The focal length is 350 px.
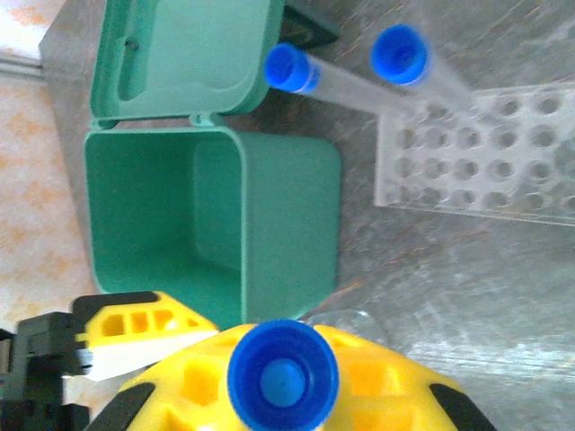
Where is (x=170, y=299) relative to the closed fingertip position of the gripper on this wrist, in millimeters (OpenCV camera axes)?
(-65, 11, 93)

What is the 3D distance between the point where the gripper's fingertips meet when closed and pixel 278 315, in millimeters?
162

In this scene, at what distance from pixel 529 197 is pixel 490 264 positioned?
0.052 m

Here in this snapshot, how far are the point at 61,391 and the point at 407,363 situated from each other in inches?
6.90

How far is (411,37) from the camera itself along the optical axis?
0.100 m

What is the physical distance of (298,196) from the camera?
0.252 m

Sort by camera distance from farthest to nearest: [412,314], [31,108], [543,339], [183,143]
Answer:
[31,108] → [183,143] → [412,314] → [543,339]

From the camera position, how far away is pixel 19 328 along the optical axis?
156mm

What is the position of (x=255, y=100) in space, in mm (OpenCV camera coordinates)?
(-21, -68, 211)

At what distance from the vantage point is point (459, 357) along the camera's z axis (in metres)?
0.265

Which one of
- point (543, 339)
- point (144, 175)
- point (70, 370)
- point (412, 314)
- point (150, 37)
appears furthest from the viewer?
point (144, 175)

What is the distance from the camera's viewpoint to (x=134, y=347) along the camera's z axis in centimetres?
16.9

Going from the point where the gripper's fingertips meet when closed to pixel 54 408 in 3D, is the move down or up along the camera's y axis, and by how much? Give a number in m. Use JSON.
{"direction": "down", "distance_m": 0.053}

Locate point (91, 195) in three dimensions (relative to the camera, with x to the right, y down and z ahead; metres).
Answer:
(-0.193, -0.017, 0.336)

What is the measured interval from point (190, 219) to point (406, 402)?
0.401 metres

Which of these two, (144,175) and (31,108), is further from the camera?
(31,108)

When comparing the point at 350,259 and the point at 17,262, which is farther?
the point at 17,262

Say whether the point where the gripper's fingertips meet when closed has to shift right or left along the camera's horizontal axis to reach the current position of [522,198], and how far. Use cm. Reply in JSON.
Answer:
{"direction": "right", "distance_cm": 14.8}

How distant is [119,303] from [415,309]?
0.711ft

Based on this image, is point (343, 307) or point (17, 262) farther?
point (17, 262)

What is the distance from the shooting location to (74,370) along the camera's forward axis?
0.172 meters

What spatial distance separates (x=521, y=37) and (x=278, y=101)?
19.6 cm

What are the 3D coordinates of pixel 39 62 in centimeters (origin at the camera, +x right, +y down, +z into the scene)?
(-51.5, -30.7, 71.1)

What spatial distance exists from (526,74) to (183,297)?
1.052ft

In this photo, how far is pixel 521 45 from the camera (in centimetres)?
21.7

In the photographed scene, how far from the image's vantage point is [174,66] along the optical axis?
0.304 metres

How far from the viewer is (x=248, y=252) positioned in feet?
0.703
